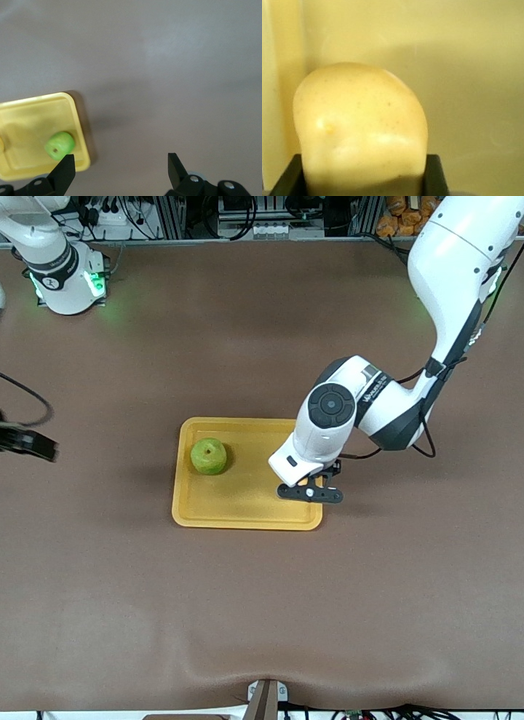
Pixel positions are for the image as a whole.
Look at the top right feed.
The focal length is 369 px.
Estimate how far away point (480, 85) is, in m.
0.215
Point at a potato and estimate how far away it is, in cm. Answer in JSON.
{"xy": [359, 142], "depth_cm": 13.4}
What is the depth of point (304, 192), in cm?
14.4
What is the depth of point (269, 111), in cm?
19.0
